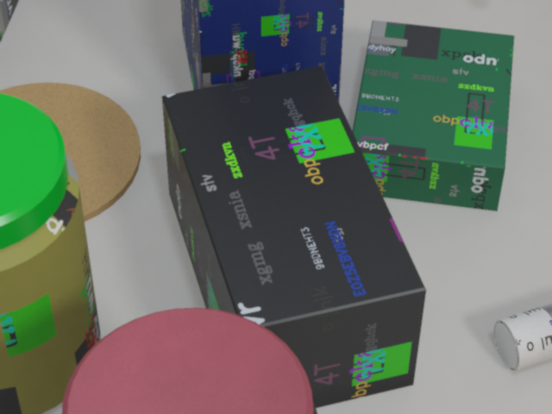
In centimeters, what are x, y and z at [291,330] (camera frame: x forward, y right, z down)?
(49.6, 0.6, 4.5)

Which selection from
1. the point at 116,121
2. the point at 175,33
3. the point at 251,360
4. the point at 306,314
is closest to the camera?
the point at 251,360

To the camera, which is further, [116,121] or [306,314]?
[116,121]

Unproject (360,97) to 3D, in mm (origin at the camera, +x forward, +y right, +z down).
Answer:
(618, 38, -49)

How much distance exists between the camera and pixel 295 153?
54.7 centimetres

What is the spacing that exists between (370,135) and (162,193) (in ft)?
0.317

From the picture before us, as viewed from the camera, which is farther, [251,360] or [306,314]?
[306,314]

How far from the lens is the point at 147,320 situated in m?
0.434

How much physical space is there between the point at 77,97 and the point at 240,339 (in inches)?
10.11

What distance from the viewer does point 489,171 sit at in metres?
0.591

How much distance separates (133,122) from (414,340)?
0.628ft

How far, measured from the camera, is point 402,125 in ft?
1.986

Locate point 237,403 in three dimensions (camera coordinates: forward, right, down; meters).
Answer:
(0.413, -0.012, 0.059)

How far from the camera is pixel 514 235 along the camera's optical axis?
600 mm

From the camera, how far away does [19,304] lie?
0.479 meters

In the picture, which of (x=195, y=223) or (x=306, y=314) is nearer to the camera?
(x=306, y=314)

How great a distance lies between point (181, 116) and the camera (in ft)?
1.842

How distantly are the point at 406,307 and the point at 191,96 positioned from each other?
0.134m

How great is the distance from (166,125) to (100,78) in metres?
0.103

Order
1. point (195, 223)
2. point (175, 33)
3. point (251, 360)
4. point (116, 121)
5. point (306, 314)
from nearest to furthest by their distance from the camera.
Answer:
point (251, 360) → point (306, 314) → point (195, 223) → point (116, 121) → point (175, 33)

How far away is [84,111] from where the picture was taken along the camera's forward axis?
25.43 inches

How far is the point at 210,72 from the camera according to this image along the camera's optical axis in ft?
1.957

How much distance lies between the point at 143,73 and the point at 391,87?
12.7cm
